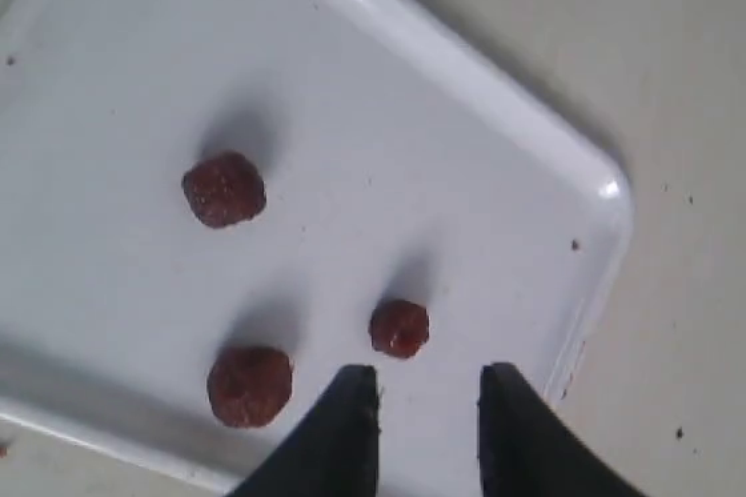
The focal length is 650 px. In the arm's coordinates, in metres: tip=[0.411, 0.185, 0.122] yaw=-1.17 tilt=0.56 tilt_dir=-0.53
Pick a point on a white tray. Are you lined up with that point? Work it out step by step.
White tray: at (424, 183)
Spot straight below the gripper: (252, 303)
Offset right in the image: about 0.072 m
Offset up in the image: about 0.047 m
Image right, in the arm's axes = (cos(yaw), sin(yaw)) = (cos(-1.17), sin(-1.17)) = (0.390, -0.921)
Image up, in the arm's axes = (-sin(yaw), cos(yaw)) = (0.921, 0.390)
Move = offset right * image right + offset up * image up = 0.072 * (0.390, -0.921) + 0.047 * (0.921, 0.390) = (0.071, -0.048) m
Target = tip + move = (0.411, 0.185) + (0.071, -0.048) = (0.482, 0.137) m
Length of the move = sqrt(0.071^2 + (-0.048)^2) = 0.086 m
Lined up (within 0.02 m)? 0.086 >= 0.02, so no
